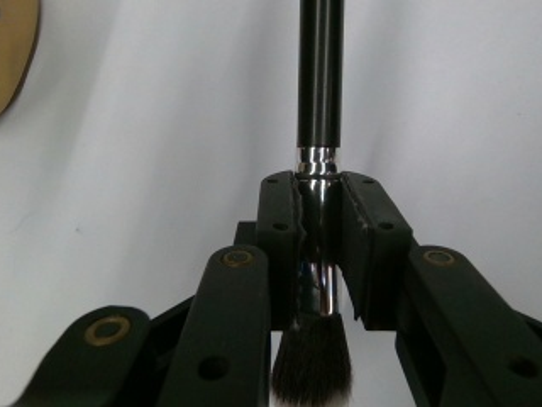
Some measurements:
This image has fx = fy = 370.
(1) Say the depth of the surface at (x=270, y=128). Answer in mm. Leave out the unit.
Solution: 157
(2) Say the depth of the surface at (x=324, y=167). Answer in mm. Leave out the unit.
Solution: 88
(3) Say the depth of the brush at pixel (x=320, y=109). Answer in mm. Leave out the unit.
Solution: 85
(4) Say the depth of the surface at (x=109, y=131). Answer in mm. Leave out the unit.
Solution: 166
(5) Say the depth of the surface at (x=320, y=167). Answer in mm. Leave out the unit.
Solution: 88
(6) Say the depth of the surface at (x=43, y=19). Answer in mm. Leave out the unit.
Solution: 166
